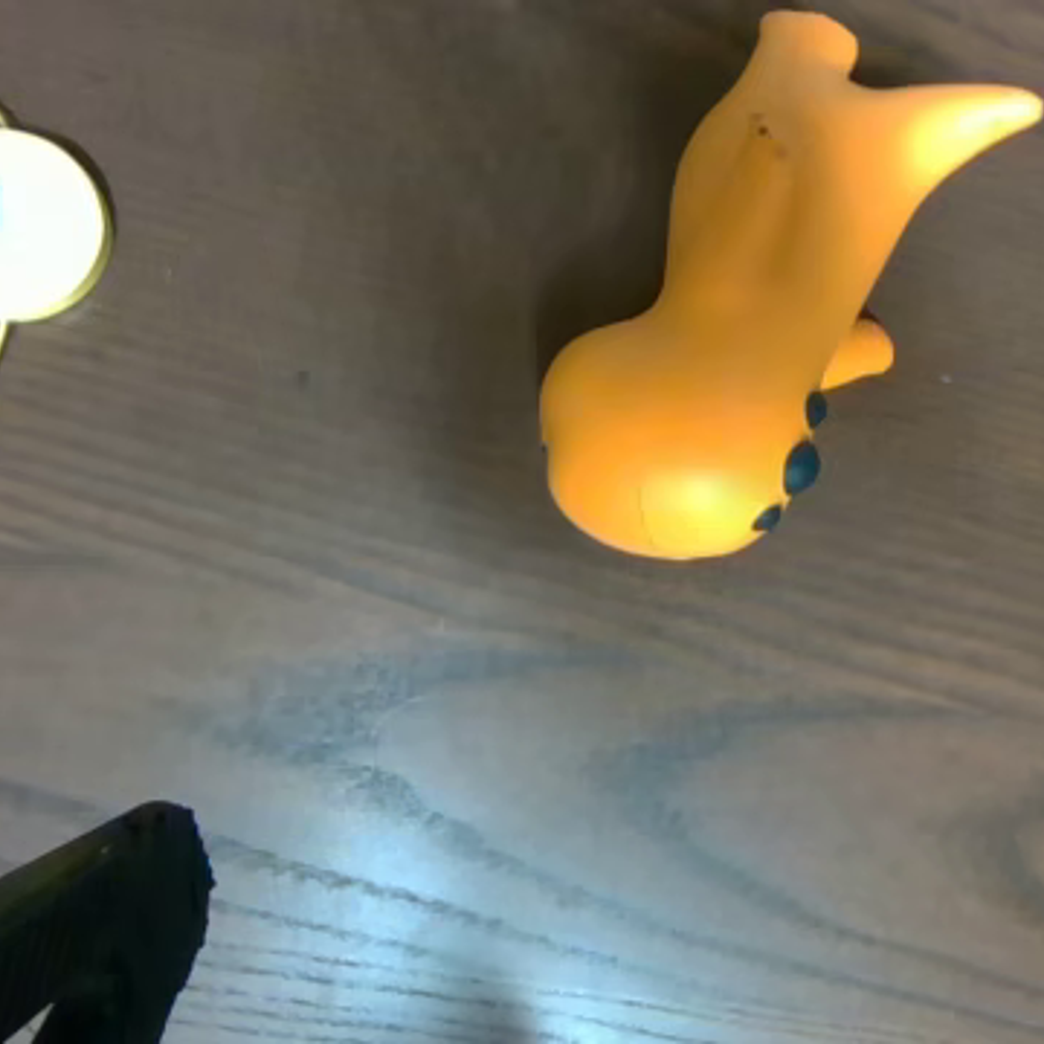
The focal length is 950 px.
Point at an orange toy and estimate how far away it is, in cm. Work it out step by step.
Location: (682, 390)
Endpoints: (612, 544), (888, 91)
Size in pixels = sqrt((888 - 612)^2 + (544 - 91)^2) = 530 px
Physical size: about 12.8 cm
Depth = focal length * physical size / size in pixels = 950 * 12.8 / 530 = 22.9 cm
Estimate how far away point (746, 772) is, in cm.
27.7
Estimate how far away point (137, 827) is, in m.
0.089
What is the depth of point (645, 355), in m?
0.218
